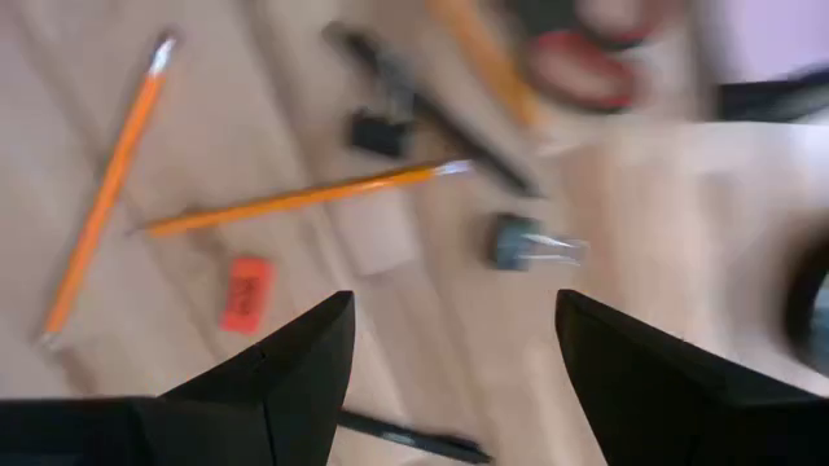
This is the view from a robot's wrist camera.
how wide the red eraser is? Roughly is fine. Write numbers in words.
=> two centimetres
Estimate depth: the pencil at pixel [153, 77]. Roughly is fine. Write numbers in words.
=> twenty centimetres
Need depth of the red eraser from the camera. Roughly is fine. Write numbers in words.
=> twenty-three centimetres
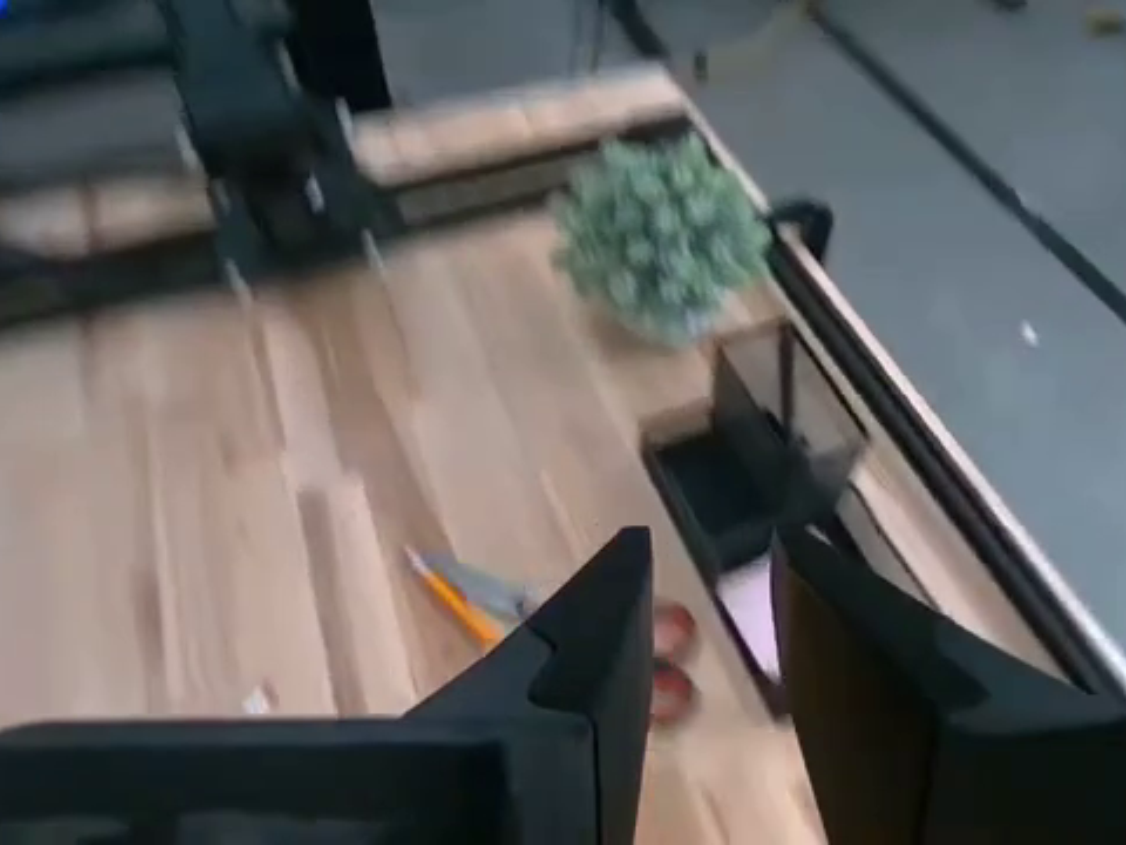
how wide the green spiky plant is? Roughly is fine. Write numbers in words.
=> thirteen centimetres
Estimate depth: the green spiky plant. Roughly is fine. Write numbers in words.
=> forty-nine centimetres
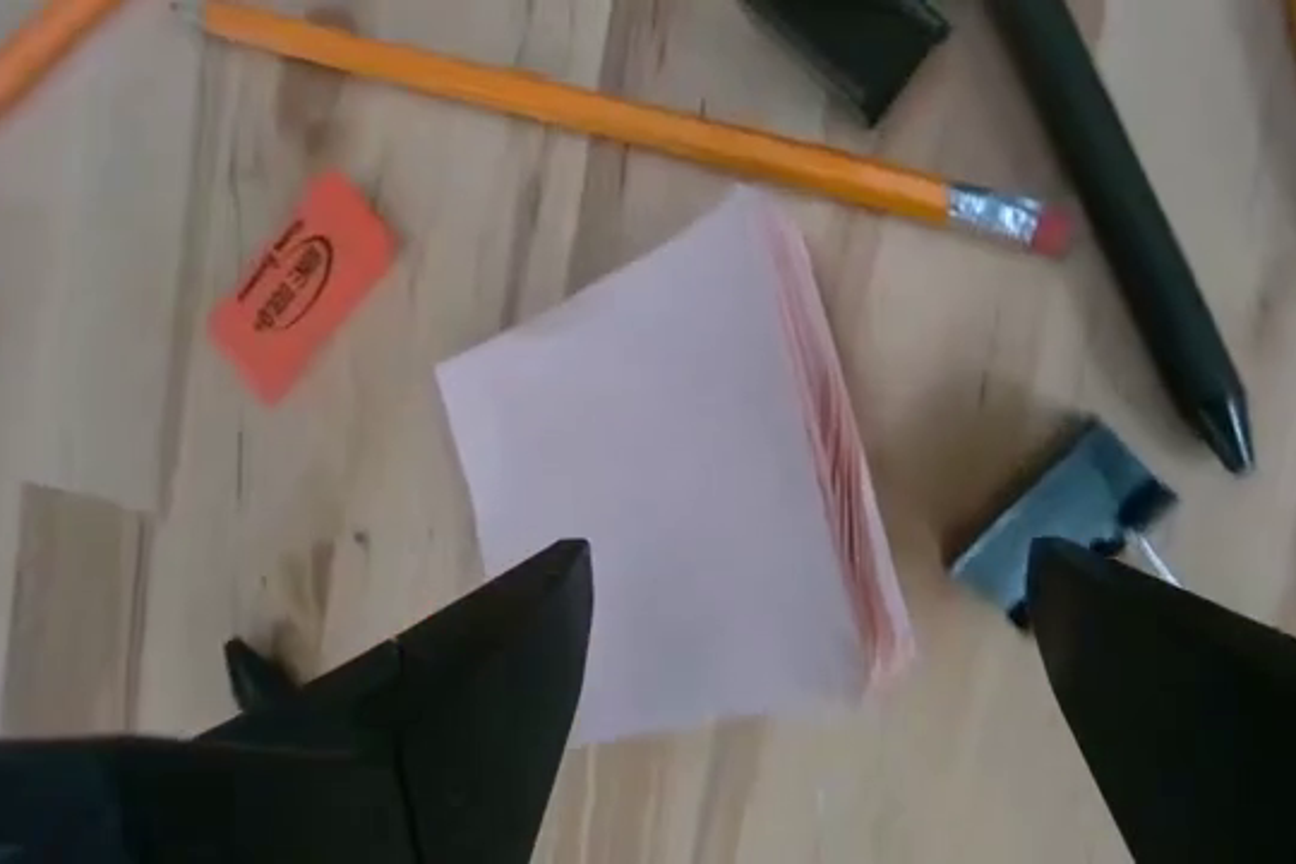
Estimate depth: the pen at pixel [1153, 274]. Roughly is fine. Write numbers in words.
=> twelve centimetres
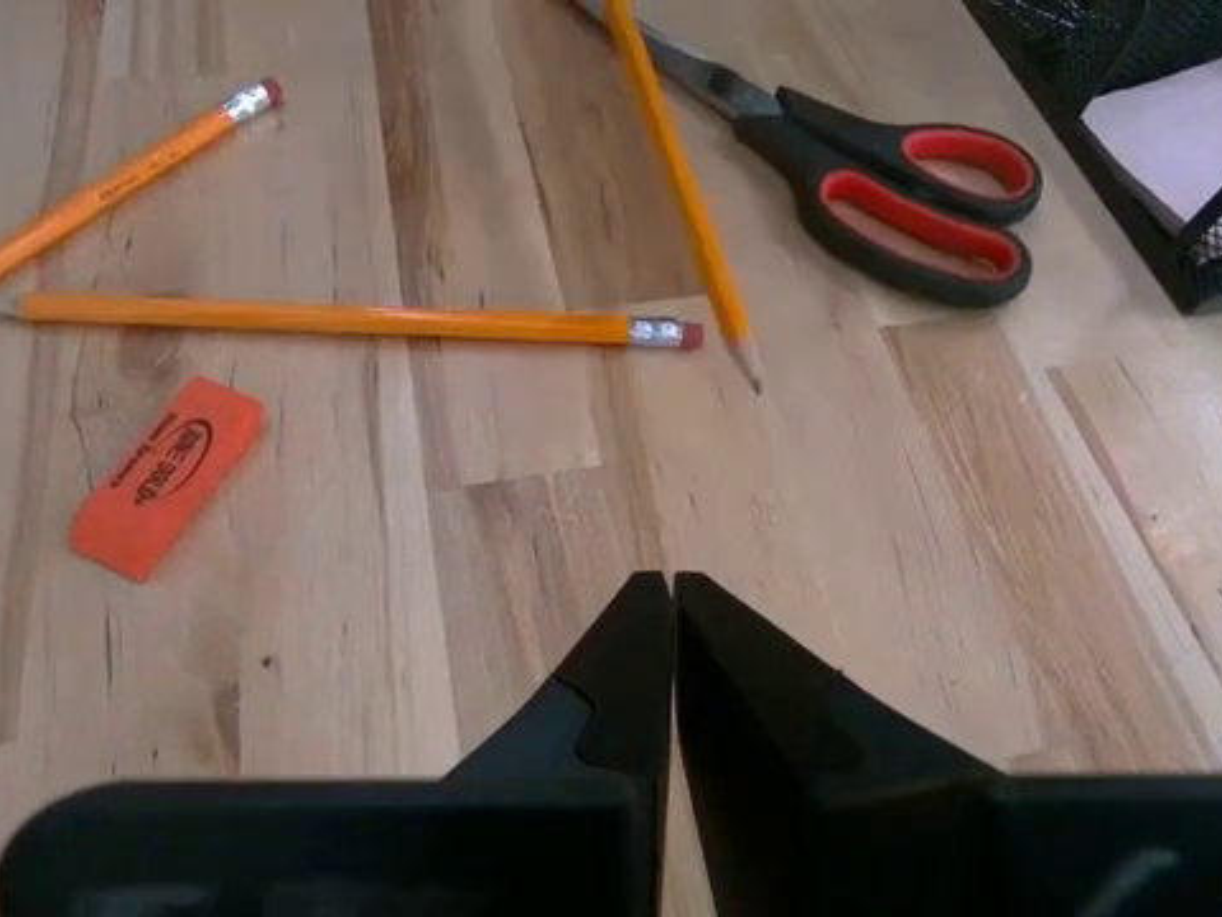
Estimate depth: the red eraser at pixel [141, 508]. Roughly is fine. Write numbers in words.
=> nineteen centimetres
